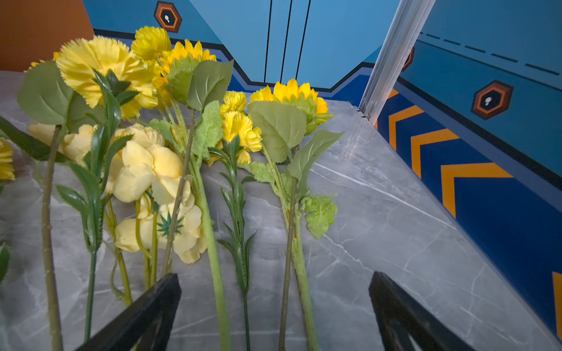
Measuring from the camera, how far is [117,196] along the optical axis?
14.0 centimetres

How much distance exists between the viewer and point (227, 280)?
162mm

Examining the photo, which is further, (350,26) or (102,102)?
(350,26)

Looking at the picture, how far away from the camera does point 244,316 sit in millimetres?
146

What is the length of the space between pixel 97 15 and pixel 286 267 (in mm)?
500

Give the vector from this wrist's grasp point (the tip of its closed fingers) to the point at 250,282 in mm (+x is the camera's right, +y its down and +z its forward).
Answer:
(-21, 36, 69)

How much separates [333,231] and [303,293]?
0.239 feet

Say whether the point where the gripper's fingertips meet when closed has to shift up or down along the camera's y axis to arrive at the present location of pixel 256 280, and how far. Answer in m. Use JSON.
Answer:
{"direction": "down", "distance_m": 0.035}

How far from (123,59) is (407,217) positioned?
347mm

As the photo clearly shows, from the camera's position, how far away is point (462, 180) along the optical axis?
0.303m

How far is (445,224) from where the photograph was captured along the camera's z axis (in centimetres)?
23.8

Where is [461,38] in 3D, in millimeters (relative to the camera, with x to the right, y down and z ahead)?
(291, -192, 305)

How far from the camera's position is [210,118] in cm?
22.4

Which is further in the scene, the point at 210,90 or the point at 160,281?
the point at 210,90

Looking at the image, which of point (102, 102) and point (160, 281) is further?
point (102, 102)

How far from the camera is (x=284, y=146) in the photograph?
0.245 m

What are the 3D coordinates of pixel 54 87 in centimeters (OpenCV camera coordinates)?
(-22.7, -8.0, 20.2)

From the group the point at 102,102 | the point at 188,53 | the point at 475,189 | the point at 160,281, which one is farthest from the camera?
the point at 475,189

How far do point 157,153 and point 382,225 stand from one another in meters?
0.238

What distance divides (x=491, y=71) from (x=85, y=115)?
511 millimetres

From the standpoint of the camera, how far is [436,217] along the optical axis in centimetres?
24.5

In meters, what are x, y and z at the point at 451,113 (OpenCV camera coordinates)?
(0.286, -0.088, 0.318)

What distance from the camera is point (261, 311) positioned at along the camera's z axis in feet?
0.494

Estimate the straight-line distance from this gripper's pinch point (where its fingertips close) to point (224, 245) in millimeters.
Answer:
92

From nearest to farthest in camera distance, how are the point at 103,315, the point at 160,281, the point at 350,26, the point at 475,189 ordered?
the point at 160,281, the point at 103,315, the point at 475,189, the point at 350,26

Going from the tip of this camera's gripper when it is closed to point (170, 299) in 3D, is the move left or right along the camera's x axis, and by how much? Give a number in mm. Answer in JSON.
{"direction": "left", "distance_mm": 48}

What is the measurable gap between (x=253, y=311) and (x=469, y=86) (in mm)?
403
